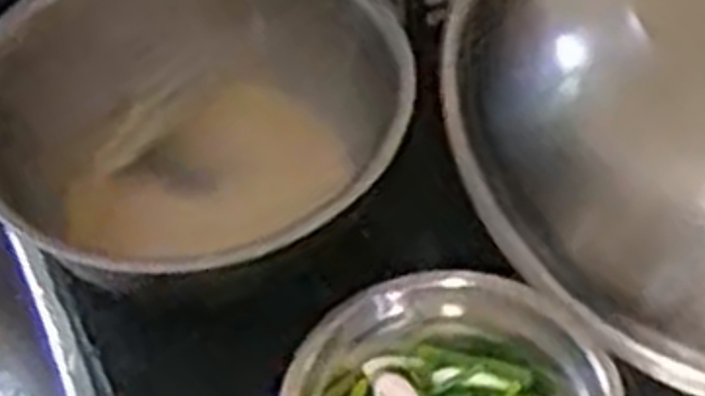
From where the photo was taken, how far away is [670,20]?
68.5cm

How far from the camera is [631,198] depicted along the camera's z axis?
667 millimetres

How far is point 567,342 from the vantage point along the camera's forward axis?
2.126 feet

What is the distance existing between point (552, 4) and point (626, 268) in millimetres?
146

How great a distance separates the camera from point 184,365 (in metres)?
0.705

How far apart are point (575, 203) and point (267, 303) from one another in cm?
17.3

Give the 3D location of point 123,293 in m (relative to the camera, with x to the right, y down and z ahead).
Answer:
(-0.122, 0.051, 0.717)

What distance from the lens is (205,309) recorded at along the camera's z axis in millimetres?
731

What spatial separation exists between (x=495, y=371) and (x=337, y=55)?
228 mm

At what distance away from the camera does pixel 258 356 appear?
0.700 m

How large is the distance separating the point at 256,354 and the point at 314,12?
0.205 meters

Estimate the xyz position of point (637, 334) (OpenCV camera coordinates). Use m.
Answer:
(0.138, 0.066, 0.641)

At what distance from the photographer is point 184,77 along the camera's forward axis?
0.796 meters

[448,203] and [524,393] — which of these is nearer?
[524,393]

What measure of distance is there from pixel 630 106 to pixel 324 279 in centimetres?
18.9

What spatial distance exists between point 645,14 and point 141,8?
0.284 metres

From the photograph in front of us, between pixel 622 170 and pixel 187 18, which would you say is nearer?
pixel 622 170

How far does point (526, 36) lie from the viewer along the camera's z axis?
718 mm

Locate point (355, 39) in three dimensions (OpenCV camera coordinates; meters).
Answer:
(0.002, -0.091, 0.781)

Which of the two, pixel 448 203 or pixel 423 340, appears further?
pixel 448 203

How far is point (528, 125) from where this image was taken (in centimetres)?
72.5
